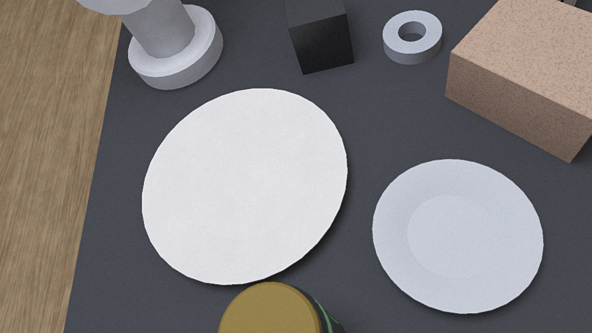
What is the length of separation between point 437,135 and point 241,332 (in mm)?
292

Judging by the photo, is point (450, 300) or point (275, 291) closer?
point (275, 291)

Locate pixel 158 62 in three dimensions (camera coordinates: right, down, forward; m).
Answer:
(-0.178, -0.135, 0.541)

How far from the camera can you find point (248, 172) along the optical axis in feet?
1.539

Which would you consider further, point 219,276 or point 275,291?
point 219,276

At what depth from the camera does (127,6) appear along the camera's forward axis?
0.449 metres

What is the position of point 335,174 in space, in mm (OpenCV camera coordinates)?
(40, 9, 429)

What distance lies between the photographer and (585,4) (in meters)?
0.472

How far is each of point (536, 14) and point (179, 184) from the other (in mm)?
406

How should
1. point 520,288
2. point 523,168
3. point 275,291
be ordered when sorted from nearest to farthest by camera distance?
point 275,291 < point 520,288 < point 523,168

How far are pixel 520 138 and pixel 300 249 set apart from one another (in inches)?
9.68

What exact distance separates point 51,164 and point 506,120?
1.637m

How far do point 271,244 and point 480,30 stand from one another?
0.957 feet

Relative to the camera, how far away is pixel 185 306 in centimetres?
41.9

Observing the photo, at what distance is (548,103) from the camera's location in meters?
0.357

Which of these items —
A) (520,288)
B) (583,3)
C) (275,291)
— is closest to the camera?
(275,291)

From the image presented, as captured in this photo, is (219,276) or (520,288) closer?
(520,288)

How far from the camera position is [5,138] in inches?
67.46

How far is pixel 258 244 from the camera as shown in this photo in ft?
1.389

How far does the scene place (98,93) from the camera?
5.604ft

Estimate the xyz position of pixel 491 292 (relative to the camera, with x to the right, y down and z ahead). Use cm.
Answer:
(16.3, 10.5, 34.8)

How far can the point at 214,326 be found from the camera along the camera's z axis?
0.403m

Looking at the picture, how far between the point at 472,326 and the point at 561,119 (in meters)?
0.193
